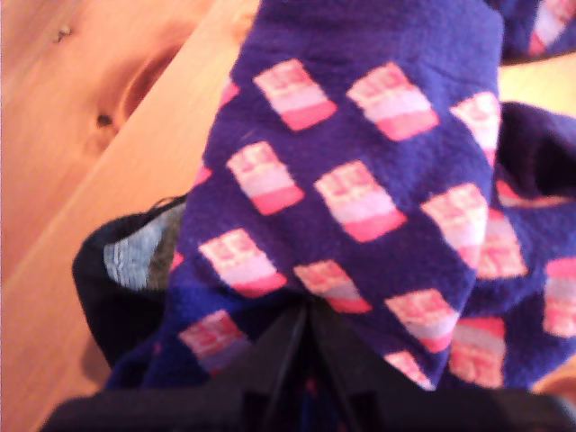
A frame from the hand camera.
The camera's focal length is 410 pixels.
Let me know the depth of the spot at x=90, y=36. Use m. 0.157
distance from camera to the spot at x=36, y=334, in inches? 6.2
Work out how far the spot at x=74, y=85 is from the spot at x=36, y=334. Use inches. 3.8
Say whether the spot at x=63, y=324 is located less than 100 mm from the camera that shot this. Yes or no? No.
